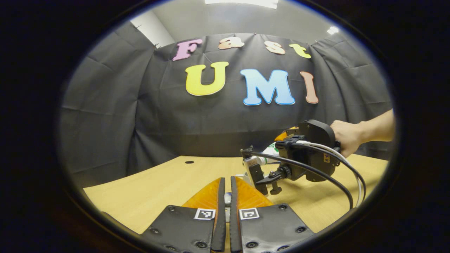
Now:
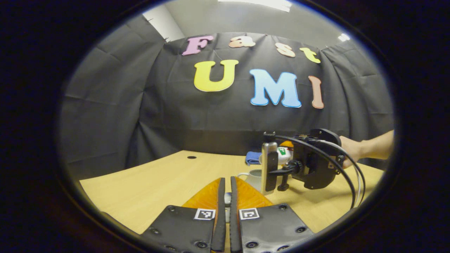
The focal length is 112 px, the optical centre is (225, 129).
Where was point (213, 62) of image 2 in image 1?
[204, 66]
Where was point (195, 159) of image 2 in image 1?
[192, 163]
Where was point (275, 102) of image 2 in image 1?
[269, 101]
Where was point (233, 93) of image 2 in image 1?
[225, 95]
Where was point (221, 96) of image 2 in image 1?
[213, 99]
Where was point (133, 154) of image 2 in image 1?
[132, 162]
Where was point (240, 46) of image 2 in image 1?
[229, 47]
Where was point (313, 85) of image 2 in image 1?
[306, 81]
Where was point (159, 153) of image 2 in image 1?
[157, 160]
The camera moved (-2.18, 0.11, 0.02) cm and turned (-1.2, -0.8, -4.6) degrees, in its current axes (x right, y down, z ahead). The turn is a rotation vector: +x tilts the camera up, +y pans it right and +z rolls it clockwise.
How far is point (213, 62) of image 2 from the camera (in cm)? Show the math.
Same point in image 1: (204, 66)
Lens distortion: too large to triangulate
Depth by eye: about 75.5 cm
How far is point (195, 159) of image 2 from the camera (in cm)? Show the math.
Same point in image 1: (192, 163)
Lens distortion: too large to triangulate
Depth by eye: about 64.0 cm
